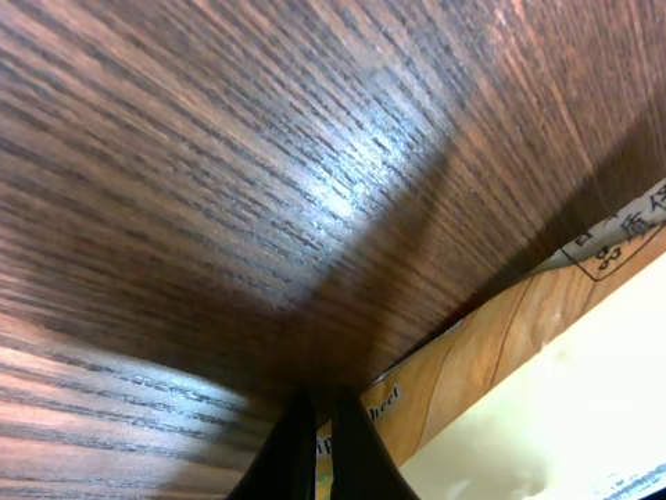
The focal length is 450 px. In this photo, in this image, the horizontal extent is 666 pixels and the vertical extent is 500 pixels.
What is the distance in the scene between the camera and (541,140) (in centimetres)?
7.7

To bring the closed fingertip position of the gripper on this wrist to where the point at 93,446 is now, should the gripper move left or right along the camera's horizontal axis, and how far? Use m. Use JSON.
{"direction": "left", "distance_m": 0.039}

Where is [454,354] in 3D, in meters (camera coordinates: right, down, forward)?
(0.024, 0.021, 0.091)

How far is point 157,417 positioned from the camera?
8.0 centimetres

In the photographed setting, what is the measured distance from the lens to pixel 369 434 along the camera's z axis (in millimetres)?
72

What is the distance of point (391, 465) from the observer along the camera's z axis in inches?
2.53

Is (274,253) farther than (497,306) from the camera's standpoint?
No

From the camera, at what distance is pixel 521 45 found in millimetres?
63

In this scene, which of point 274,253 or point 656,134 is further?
point 656,134

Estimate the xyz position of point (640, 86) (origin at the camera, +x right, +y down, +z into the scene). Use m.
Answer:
(0.054, -0.028, 0.079)

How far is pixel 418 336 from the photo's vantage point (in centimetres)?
9.9

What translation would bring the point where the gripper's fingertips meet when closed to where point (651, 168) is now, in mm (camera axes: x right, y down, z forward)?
(71, -51, 1)

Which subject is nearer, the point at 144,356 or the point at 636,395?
the point at 144,356

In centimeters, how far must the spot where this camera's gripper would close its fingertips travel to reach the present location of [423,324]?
2.9

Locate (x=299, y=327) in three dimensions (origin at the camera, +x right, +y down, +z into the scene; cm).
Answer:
(-0.6, 1.4, 8.0)

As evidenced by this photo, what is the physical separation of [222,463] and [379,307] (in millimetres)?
51

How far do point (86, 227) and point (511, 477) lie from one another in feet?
0.31

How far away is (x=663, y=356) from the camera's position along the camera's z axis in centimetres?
8.4

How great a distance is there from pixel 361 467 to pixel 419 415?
0.03 metres

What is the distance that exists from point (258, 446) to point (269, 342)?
35 millimetres

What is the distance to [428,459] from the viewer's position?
0.284ft

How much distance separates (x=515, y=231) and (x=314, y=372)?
0.161ft

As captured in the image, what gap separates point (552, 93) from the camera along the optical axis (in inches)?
2.81
